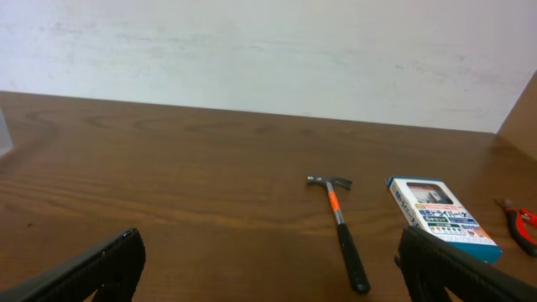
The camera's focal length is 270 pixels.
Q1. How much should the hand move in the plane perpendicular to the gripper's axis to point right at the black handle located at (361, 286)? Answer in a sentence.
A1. Lining the jaws up with the black handle located at (361, 286) requires a translation of 3.6in right and 6.2in down.

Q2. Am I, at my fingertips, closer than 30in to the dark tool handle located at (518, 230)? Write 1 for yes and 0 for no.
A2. 1

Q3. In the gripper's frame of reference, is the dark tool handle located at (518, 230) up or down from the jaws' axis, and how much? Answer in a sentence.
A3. The up/down move of the end effector in its own frame that lines it up with the dark tool handle located at (518, 230) is 6.5in down.

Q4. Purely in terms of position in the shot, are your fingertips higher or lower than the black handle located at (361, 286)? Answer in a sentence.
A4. The fingertips are higher in the shot.

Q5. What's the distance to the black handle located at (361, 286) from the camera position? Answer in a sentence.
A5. The estimated depth of the black handle located at (361, 286) from the camera is 10.3in.

